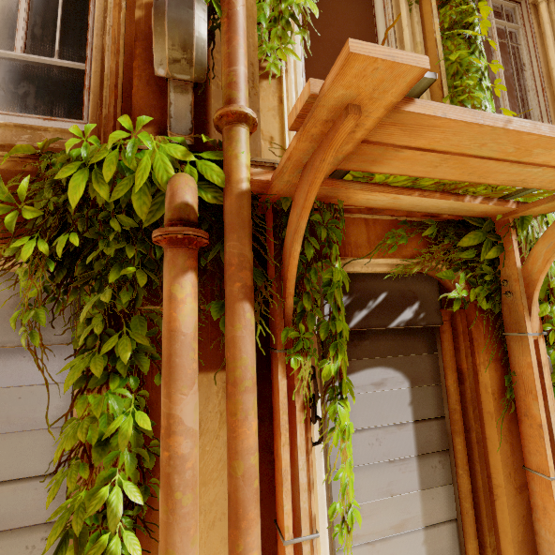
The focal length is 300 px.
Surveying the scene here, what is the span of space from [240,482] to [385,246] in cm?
195

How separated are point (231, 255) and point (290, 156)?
586 millimetres

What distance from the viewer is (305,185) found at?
1565 mm

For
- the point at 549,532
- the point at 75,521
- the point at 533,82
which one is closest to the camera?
the point at 75,521

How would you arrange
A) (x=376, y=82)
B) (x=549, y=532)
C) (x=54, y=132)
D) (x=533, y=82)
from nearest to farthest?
1. (x=376, y=82)
2. (x=54, y=132)
3. (x=549, y=532)
4. (x=533, y=82)

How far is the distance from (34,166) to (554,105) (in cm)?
568

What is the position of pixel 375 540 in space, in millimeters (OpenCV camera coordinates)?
(772, 2079, 2409)

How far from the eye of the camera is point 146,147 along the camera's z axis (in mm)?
1717

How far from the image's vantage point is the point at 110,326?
5.58 ft

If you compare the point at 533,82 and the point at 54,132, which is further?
the point at 533,82

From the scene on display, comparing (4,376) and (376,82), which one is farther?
(4,376)

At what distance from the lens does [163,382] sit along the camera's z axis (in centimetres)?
131

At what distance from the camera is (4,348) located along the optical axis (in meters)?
1.91

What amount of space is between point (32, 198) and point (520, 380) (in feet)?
12.8

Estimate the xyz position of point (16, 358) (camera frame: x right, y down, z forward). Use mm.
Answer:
(-1700, 527, 1923)

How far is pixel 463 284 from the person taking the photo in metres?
2.67

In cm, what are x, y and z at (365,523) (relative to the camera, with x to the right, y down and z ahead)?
(69, 194, 240)

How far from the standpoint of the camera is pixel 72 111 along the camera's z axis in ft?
8.08

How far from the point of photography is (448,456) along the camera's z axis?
2698 millimetres

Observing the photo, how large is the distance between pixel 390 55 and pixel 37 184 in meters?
1.97

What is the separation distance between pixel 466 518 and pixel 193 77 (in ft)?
12.8

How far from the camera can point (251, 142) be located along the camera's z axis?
2002mm
